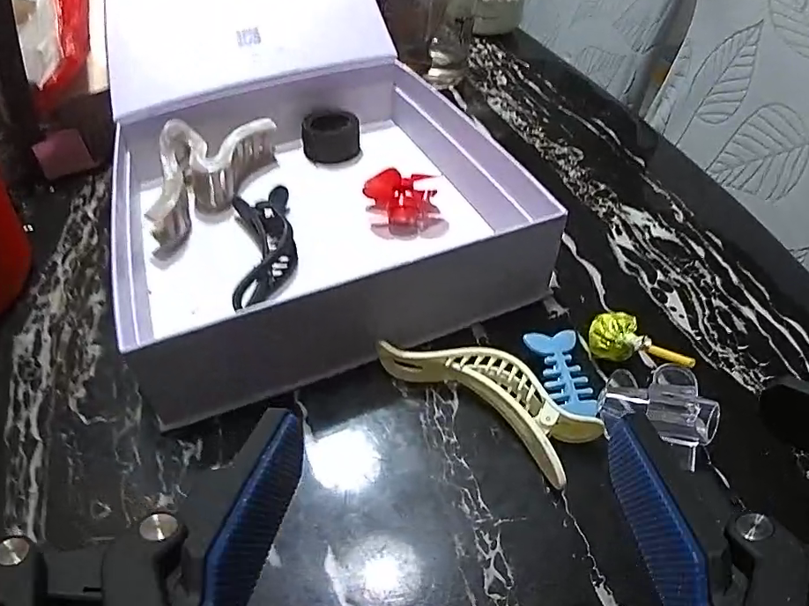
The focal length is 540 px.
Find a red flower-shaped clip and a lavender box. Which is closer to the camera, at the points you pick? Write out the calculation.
Red flower-shaped clip: pixel (406, 205), depth ≈ 32.4 cm
Lavender box: pixel (240, 6), depth ≈ 36.5 cm
Compare the depths: 32.4 < 36.5
Closer: red flower-shaped clip
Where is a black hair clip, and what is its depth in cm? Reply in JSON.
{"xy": [264, 221], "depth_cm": 30.8}
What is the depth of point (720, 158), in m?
0.504
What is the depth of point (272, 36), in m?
0.368
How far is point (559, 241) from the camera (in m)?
0.278
